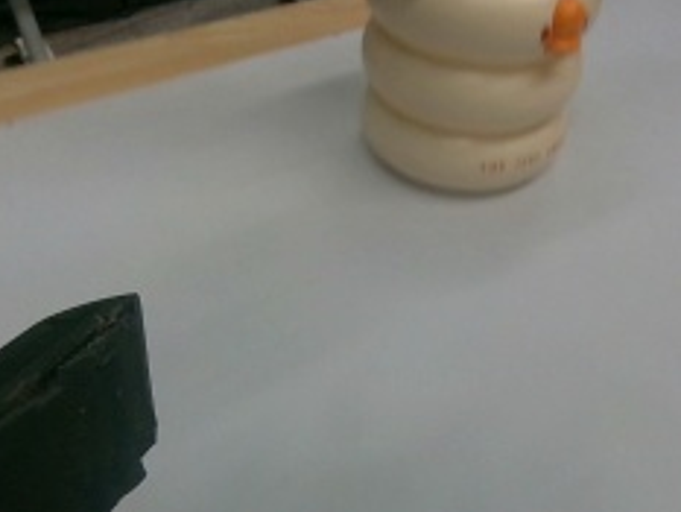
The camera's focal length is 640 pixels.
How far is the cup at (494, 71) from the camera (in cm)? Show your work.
True size ≈ 9.6 cm
Edges: (363, 71), (580, 71)
Size in the image = 580 − 363 = 217 px
Depth = focal length × true size ÷ size in the image = 640 × 9.6 ÷ 217 = 28.3 cm
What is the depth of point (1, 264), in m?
0.258
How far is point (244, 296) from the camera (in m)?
0.254
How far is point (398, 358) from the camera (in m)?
0.238
